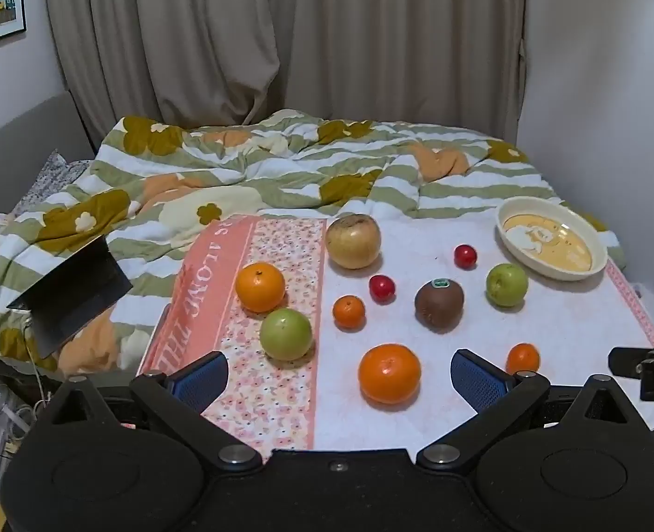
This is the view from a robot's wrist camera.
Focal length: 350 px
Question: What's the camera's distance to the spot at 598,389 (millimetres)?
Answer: 72 millimetres.

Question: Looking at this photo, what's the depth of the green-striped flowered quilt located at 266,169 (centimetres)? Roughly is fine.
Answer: 104 centimetres.

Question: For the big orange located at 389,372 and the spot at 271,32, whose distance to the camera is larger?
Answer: The spot at 271,32.

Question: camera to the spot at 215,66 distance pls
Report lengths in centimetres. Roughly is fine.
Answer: 125 centimetres.

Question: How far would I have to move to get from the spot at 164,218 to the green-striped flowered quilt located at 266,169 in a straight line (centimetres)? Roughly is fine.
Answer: 36 centimetres.

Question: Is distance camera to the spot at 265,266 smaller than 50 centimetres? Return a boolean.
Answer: True

